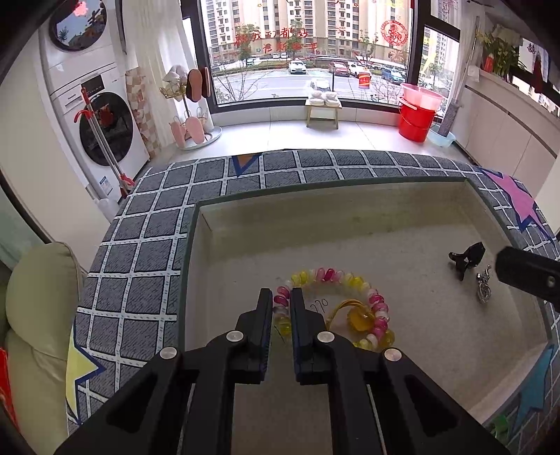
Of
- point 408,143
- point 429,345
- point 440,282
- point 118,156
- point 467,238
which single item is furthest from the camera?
point 408,143

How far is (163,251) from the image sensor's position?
0.577ft

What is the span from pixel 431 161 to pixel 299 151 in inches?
7.89

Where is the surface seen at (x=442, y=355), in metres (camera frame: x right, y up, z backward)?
(0.113, -0.082, -0.105)

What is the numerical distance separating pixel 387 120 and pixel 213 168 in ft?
6.250

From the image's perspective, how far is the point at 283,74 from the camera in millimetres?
1373

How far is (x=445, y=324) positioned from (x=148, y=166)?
178.9cm

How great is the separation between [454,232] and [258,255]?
0.195 m

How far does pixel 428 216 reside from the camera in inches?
7.09

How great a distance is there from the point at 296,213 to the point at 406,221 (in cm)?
10.5

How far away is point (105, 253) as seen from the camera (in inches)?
6.88

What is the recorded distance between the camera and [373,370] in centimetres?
6.2

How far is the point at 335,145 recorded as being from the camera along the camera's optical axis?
4.378 ft

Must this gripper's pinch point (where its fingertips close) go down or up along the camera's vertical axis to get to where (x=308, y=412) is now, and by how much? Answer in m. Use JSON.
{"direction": "down", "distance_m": 0.066}

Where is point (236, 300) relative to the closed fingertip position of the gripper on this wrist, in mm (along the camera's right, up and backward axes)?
(-32, -8, -14)

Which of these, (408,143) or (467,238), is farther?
(408,143)

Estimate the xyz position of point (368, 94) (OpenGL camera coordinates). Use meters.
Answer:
(0.736, 1.246, -1.445)

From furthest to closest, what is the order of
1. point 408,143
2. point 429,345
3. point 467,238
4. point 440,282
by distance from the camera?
point 408,143, point 467,238, point 440,282, point 429,345

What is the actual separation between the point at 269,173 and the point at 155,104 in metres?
1.622

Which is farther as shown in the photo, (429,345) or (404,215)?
(404,215)

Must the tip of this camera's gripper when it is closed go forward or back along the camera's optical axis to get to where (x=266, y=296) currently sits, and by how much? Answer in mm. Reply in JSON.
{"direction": "back", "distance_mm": 22}

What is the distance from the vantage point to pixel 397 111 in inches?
57.31

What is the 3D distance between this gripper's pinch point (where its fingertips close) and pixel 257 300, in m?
0.023

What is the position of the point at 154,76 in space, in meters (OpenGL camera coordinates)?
(-0.930, 1.189, -1.024)

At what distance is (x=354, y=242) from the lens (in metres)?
0.168

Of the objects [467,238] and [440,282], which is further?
[467,238]

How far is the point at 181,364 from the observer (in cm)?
6.3
